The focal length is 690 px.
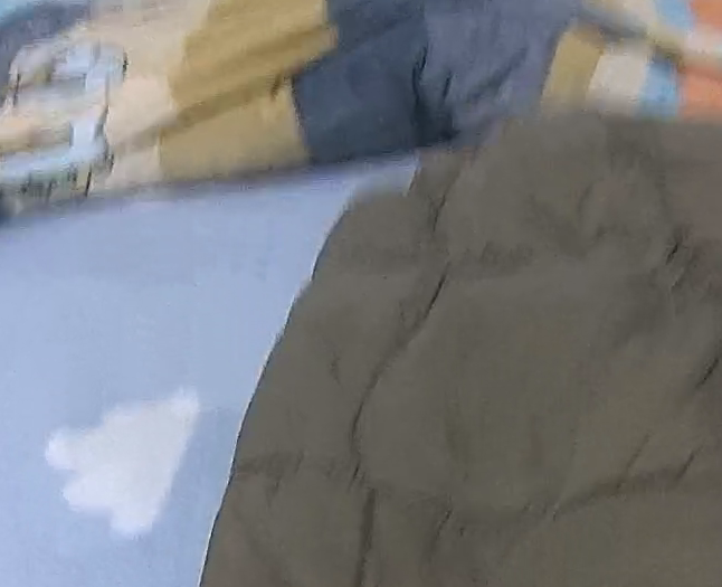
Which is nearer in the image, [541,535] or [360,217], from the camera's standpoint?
[541,535]

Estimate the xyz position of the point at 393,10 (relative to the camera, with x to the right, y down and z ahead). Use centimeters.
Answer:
(2.1, -21.1, 48.0)

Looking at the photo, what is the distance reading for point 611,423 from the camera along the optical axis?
0.155 m

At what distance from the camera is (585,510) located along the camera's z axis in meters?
0.138

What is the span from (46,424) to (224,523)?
19.5 cm

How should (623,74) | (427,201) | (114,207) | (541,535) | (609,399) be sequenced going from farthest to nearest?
(114,207) → (623,74) → (427,201) → (609,399) → (541,535)

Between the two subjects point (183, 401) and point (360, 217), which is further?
point (183, 401)

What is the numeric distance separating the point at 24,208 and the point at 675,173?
509 millimetres

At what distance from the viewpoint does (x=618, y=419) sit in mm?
154

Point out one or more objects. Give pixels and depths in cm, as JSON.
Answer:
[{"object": "rolled patchwork quilt", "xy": [209, 83], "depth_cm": 49.5}, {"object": "brown quilted jacket", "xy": [721, 429], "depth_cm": 14.4}]

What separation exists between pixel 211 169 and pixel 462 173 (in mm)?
301

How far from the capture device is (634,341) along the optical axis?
17.1cm

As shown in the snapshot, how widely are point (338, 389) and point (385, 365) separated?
15 mm

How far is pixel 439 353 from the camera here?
0.187 meters

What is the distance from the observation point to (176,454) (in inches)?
11.29

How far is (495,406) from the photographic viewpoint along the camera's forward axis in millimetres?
168

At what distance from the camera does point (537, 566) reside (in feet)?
0.429

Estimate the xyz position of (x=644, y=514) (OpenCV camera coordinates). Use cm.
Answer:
(6.1, 4.5, 13.2)
